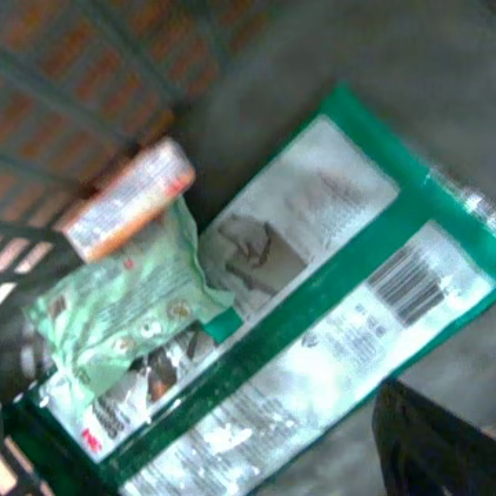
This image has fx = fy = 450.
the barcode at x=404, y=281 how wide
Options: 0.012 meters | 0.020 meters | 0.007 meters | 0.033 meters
0.033 meters
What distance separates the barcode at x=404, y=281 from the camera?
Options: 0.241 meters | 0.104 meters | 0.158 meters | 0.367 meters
0.241 meters
